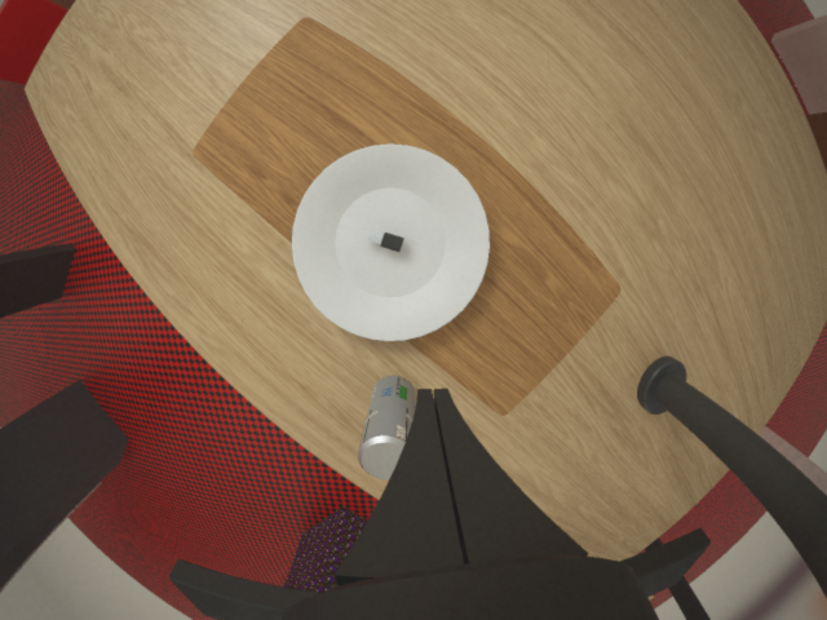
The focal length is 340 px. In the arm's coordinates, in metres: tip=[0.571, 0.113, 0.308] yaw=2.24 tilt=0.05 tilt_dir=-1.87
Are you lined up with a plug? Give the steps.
Plug: at (387, 240)
Spot straight below the gripper: (421, 290)
Error right in the picture ≈ -0.036 m
Error up in the picture ≈ 0.056 m
Picture right, in the arm's axes = (cos(yaw), sin(yaw)) = (cos(2.24), sin(2.24)) = (-0.620, 0.784)
Picture up, in the arm's axes = (-sin(yaw), cos(yaw)) = (-0.784, -0.620)
Move = error right × picture right + error up × picture up = -0.036 × (-0.620, 0.784) + 0.056 × (-0.784, -0.620) = (-0.022, -0.063) m
New position = tip + move = (0.571, 0.113) + (-0.022, -0.063) = (0.549, 0.050) m
Length of the move = √((-0.022)² + (-0.063)²) = 0.067 m
Lined up (within 0.02 m)? 0.067 ≥ 0.02, so no
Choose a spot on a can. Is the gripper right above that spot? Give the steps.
Can: at (387, 425)
Spot straight below the gripper: (421, 290)
Error right in the picture ≈ -0.031 m
Error up in the picture ≈ -0.104 m
Picture right, in the arm's axes = (cos(yaw), sin(yaw)) = (cos(2.24), sin(2.24)) = (-0.620, 0.784)
Picture up, in the arm's axes = (-sin(yaw), cos(yaw)) = (-0.784, -0.620)
Move = error right × picture right + error up × picture up = -0.031 × (-0.620, 0.784) + (-0.104) × (-0.784, -0.620) = (0.101, 0.040) m
New position = tip + move = (0.571, 0.113) + (0.101, 0.040) = (0.672, 0.153) m
Length of the move = √(0.101² + 0.040²) = 0.109 m
Lined up (within 0.02 m)? 0.109 ≥ 0.02, so no
